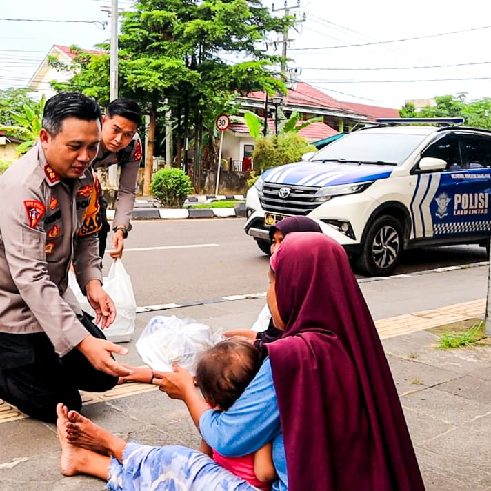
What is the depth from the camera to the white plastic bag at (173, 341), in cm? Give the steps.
Edge pixels: (137, 340), (221, 340)
Physical size parallel to the image plane ≈ 34.0 cm
Size in the image = 221 - 137 = 84 px
Focal length ≈ 720 px
Distance = focal length * physical size / size in the image = 720 * 34.0 / 84 = 291.4 cm
